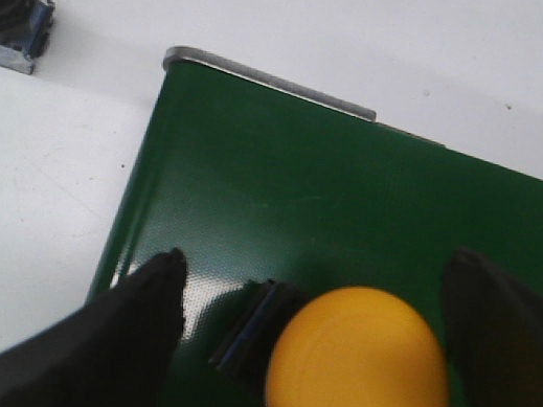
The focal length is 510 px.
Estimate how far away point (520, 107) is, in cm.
31.2
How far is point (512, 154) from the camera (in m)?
0.302
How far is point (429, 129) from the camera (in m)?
0.289
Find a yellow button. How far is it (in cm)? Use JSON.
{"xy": [357, 371], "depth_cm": 10.6}
